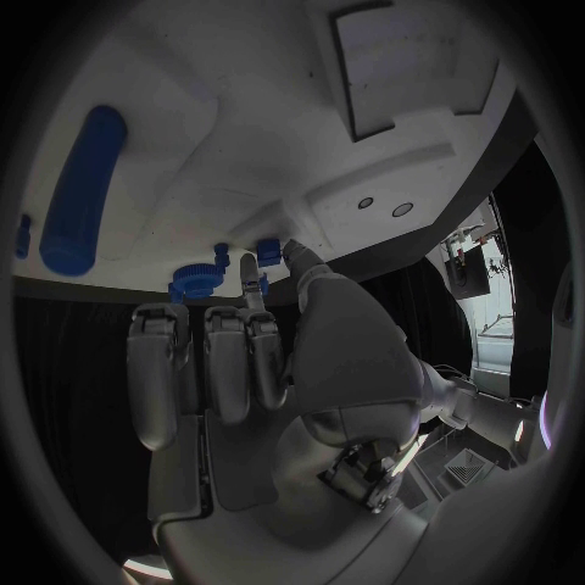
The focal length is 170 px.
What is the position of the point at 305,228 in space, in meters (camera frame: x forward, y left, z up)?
(0.143, -0.015, 0.046)

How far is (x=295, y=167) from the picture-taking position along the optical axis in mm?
82

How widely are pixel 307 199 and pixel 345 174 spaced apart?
0.098ft

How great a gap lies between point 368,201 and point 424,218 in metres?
0.129

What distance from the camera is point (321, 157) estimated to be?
0.078 meters

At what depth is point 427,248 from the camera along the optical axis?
33.8 centimetres

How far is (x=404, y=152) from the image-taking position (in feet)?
0.240

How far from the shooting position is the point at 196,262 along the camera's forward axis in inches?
6.12

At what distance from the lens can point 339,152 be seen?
0.076 meters

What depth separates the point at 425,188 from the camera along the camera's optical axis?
0.330ft

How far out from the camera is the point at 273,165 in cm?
7.8

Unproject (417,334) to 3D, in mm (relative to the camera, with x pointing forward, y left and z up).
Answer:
(981, -957, -257)

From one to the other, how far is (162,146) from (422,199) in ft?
0.629

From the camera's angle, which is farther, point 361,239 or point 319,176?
point 361,239

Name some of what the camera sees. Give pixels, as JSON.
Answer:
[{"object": "long blue cylinder", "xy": [78, 188]}]

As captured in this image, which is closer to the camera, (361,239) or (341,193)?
(341,193)

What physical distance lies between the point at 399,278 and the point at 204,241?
1.381 meters

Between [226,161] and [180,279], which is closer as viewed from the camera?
[226,161]
